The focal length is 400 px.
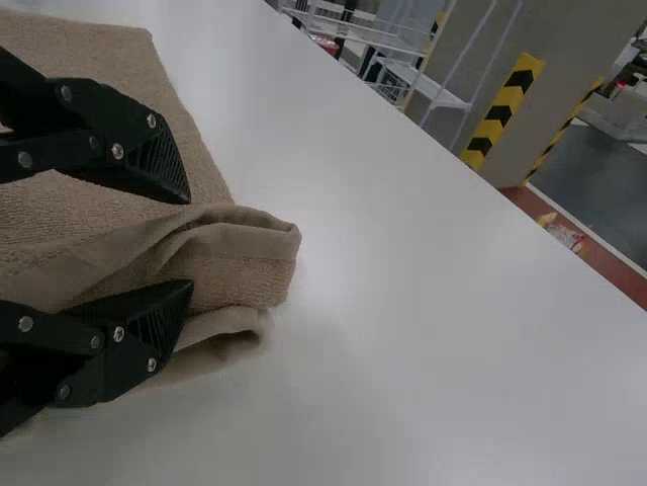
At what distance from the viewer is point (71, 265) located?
20.1cm

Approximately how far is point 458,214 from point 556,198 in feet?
9.64

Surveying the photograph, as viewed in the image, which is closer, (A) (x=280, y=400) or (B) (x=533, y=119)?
(A) (x=280, y=400)

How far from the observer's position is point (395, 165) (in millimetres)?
449

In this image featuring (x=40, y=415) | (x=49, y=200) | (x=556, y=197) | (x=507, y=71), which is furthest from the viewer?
(x=556, y=197)

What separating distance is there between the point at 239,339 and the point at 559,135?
114.49 inches

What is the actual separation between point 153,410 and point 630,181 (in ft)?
16.18

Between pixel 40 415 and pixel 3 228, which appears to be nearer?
pixel 40 415

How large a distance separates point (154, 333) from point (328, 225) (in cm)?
19.1

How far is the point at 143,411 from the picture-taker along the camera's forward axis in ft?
0.57

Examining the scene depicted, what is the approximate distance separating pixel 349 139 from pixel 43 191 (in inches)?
12.34

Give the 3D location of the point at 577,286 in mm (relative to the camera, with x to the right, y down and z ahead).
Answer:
(232, 42, 367)

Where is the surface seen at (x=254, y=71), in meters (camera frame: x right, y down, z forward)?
(-0.101, -0.232, 0.544)

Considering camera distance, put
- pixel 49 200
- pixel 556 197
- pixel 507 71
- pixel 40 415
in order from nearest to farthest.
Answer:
pixel 40 415 → pixel 49 200 → pixel 507 71 → pixel 556 197

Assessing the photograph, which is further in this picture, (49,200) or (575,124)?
(575,124)

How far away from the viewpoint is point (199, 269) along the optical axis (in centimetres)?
21.6

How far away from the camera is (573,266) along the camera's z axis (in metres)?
0.39

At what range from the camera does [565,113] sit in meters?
2.42

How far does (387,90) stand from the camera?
7.623 ft

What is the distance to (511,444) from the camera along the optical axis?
0.713 ft

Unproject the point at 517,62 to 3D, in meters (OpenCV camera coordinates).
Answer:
(0.942, -0.891, 1.968)

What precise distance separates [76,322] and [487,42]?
7.819 feet

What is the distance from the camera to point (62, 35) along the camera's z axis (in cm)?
37.4
